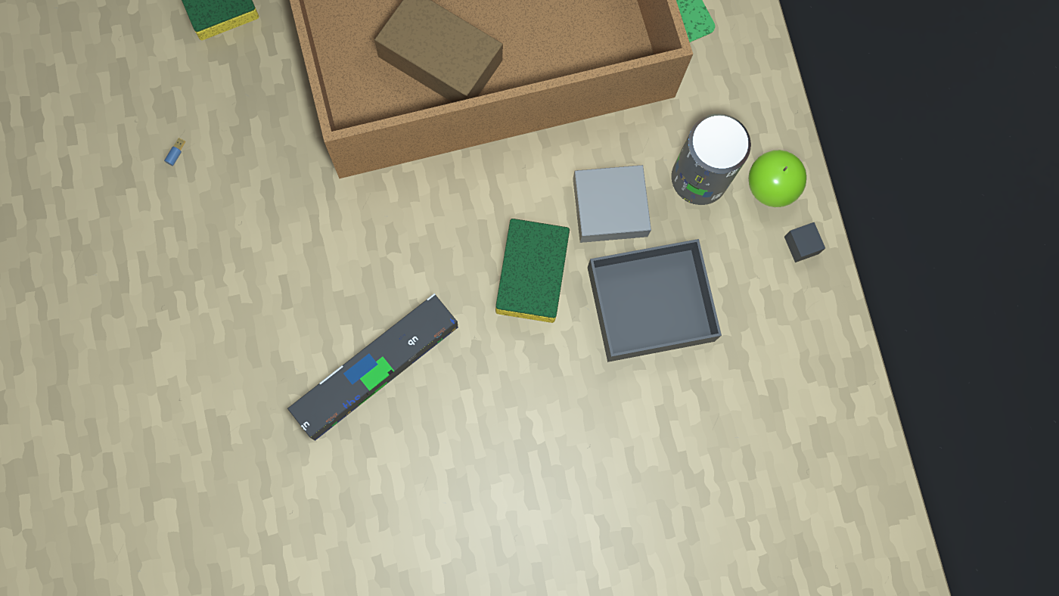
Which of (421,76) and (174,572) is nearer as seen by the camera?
(174,572)

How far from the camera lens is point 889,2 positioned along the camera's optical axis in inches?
81.57

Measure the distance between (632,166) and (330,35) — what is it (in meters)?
0.385

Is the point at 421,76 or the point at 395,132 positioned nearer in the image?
the point at 395,132

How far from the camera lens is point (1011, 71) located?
6.732 ft

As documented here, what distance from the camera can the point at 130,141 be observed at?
1288 millimetres

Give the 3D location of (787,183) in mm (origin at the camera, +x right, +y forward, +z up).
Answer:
(283, 1246, 126)

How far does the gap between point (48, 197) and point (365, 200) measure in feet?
1.160

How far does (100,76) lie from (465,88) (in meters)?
0.424

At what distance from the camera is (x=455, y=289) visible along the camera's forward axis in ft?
4.152

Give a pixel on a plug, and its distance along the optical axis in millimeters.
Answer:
[175,152], 1275 millimeters

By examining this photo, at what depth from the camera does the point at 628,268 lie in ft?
4.182

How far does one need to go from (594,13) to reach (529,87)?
203 millimetres

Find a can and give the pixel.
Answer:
(710, 159)

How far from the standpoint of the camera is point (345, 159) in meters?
1.233

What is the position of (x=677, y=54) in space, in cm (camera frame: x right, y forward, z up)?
(15.7, 120.6, 25.9)

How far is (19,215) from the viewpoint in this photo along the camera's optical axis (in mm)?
1265

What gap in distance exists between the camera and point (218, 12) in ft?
4.246

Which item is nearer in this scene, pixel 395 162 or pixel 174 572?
pixel 174 572
